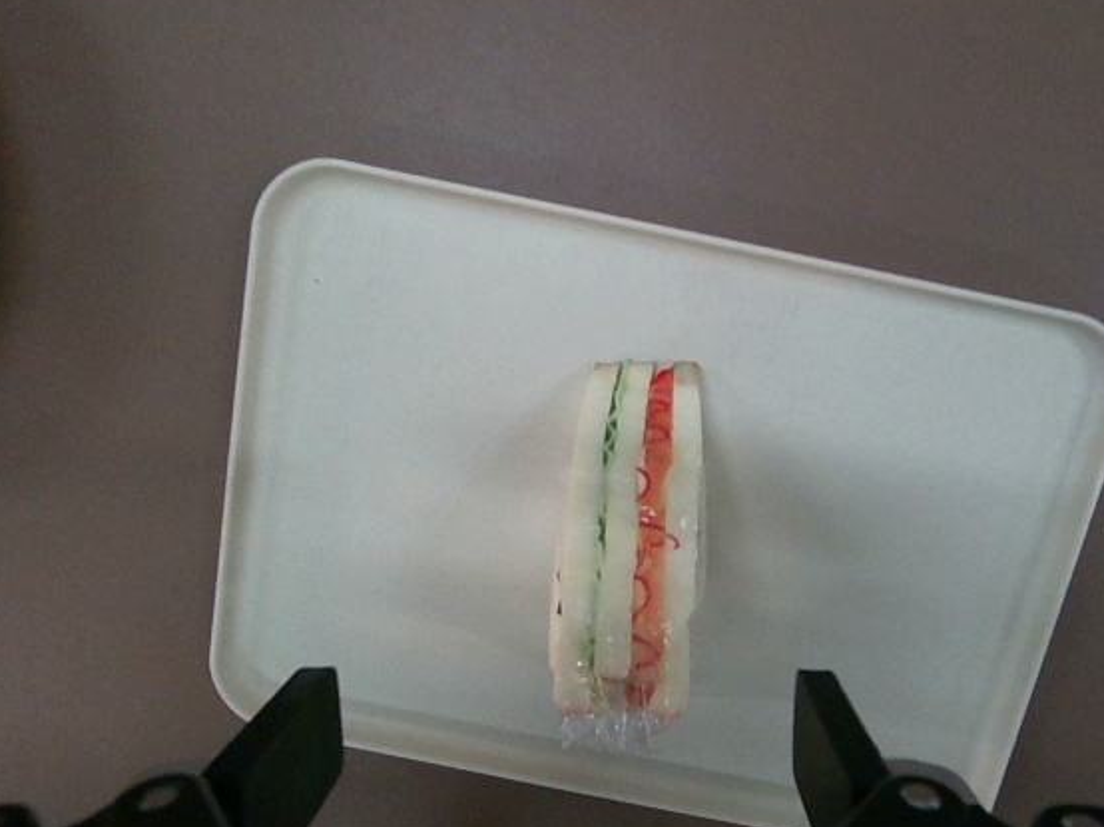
Measured across, the tray at (911, 433) comes to 27 cm.
Measured along its longest side, the tray at (911, 433) is about 38 cm.
